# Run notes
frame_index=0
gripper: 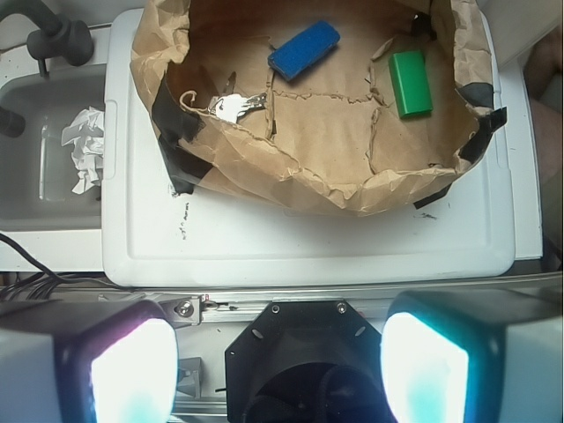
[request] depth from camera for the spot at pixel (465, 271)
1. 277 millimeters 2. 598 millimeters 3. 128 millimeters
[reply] 1
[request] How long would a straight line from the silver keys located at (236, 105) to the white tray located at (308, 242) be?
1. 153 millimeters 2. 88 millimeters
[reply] 1
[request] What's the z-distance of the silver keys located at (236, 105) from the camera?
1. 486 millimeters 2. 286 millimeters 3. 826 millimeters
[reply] 2
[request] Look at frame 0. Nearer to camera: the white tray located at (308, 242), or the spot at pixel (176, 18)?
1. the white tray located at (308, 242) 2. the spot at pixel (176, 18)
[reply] 2
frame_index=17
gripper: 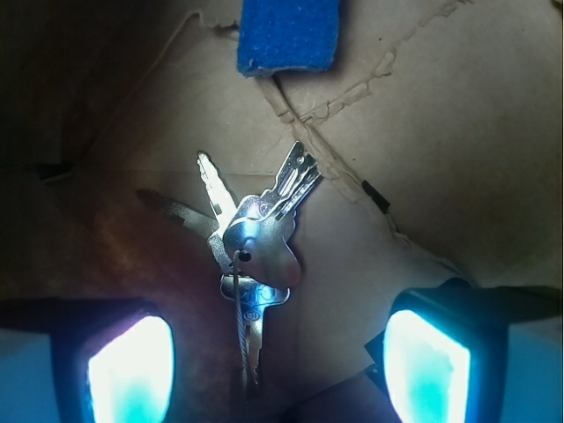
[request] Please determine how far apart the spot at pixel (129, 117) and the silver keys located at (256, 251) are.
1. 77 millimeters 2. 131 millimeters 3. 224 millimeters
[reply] 1
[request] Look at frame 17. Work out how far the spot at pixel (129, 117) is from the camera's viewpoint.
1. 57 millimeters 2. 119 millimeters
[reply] 2
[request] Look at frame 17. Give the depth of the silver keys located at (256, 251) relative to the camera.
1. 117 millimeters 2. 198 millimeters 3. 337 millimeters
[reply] 1
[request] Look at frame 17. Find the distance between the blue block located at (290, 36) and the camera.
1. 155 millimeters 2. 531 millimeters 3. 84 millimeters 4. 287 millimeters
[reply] 3
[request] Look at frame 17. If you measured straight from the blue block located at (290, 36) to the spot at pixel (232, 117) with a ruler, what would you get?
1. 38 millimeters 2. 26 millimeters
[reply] 1
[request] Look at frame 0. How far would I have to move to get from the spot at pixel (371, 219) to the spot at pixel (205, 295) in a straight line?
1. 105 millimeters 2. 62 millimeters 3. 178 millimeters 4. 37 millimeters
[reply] 3
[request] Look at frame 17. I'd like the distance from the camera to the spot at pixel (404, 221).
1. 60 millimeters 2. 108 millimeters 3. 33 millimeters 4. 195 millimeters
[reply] 2
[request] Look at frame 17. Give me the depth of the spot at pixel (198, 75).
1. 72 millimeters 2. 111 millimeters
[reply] 2
